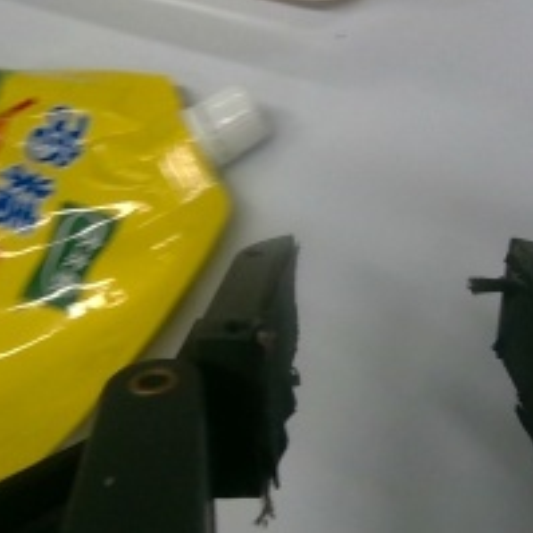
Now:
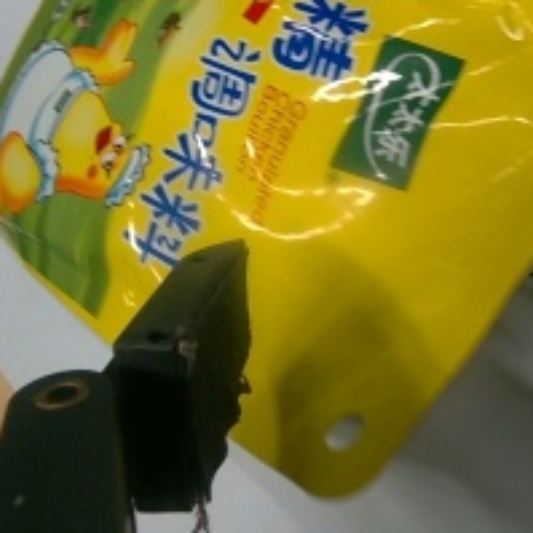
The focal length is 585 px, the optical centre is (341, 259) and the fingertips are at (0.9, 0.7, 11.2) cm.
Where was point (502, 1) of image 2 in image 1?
[148, 179]
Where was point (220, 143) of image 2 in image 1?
out of view
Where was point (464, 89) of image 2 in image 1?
[112, 243]
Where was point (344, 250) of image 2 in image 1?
[29, 365]
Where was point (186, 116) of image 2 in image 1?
out of view
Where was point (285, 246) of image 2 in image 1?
out of view
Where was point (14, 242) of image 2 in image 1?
out of view
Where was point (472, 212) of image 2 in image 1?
[119, 330]
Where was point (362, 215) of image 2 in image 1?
[43, 336]
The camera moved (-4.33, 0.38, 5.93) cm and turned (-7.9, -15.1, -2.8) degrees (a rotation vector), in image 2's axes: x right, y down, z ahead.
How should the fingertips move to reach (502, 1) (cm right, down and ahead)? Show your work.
Same point in image 1: (148, 179)
Lens distortion: small
With the camera's turn undone = (148, 179) rotated by (7.9, 15.1, 2.8) degrees = (312, 95)
Disparity in x = 312 - 502 = -190 px
Pixels from centre = 312 - 341 = -29 px
Depth = (focal length × move right - pixels from centre × move ahead) / disparity = (585 × (-4.33) - (-29) × 5.93) / (-190) = (-2533.05 - (-171.97)) / (-190) = -2361.08 / (-190) = 12.4 cm
Right of the camera = (x - centre x) × depth / focal length = (502 - 341) × 12.4 / 585 = 3.4 cm
Down from the camera = (y - centre y) × depth / focal length = (1 - 259) × 12.4 / 585 = -5.5 cm
From the fingertips = (right, down, depth) - fingertips = (3.4, -5.5, 12.4) - (0.9, 0.7, 11.2) = (2.5, -6.2, 1.2) cm
Between the fingers? no
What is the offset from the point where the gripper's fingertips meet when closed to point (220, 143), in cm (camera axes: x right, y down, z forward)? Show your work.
Same point in image 1: out of view, so can't triangulate
Depth ≈ 14.1 cm
Right of the camera = (x - centre x) × depth / focal length = (220 - 341) × 14.1 / 585 = -2.9 cm
Down from the camera = (y - centre y) × depth / focal length = (143 - 259) × 14.1 / 585 = -2.8 cm
From the fingertips = (right, down, depth) - fingertips = (-2.9, -2.8, 14.1) - (0.9, 0.7, 11.2) = (-3.8, -3.5, 2.9) cm
Between the fingers? no
